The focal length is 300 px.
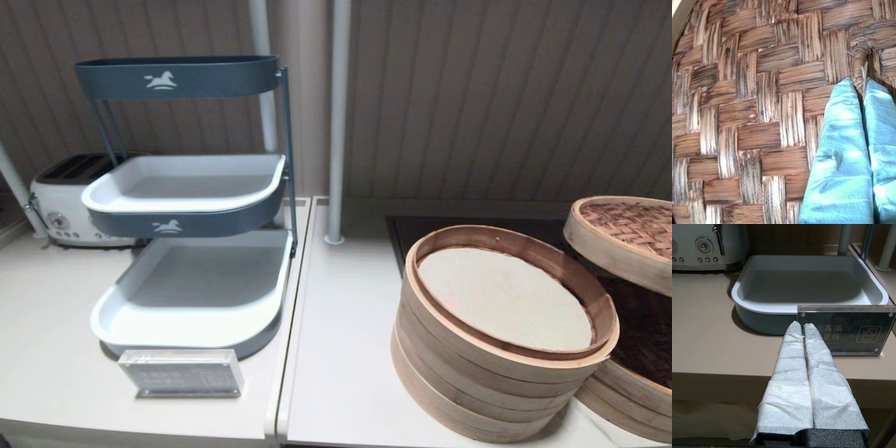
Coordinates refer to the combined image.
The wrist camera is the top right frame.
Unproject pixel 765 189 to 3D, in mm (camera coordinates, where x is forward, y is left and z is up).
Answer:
(168, 9, -41)

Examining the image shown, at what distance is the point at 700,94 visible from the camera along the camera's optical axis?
7.68 inches

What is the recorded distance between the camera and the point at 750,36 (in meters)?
0.185

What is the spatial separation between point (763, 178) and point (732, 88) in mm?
55

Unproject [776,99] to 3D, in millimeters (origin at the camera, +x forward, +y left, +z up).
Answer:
(172, 4, 7)

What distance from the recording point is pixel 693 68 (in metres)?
0.201

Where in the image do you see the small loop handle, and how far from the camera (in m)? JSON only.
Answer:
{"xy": [860, 57], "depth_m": 0.150}

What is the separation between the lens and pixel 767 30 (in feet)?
0.593

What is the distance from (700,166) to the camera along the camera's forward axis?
0.188m

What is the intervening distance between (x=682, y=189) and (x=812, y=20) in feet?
0.404

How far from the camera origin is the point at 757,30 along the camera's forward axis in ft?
0.603

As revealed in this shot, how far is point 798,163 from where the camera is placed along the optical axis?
15.9 centimetres

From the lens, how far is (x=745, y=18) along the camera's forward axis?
18.8 cm

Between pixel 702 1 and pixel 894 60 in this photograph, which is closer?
pixel 894 60

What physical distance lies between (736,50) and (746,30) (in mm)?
14

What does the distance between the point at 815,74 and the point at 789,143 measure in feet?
0.129
